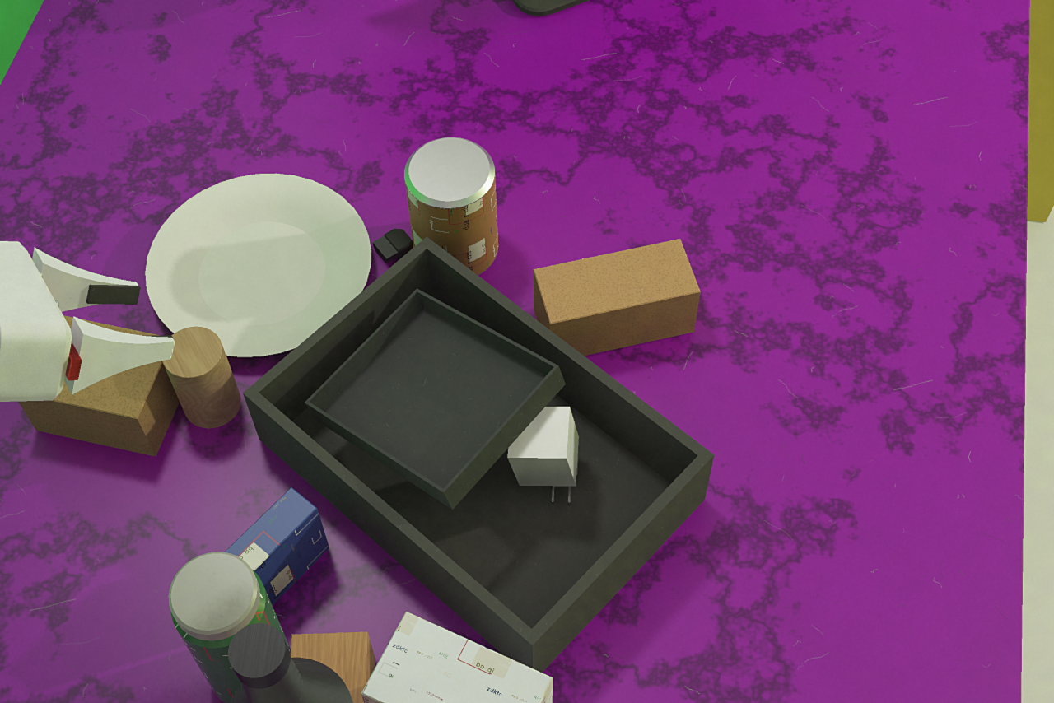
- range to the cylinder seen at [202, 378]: 1105 millimetres
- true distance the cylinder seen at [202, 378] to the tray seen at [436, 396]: 180 millimetres
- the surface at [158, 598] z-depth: 1090 millimetres
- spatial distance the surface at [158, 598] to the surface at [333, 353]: 233 millimetres
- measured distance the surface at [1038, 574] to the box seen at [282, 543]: 1386 millimetres
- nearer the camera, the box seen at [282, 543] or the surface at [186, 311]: The box seen at [282, 543]
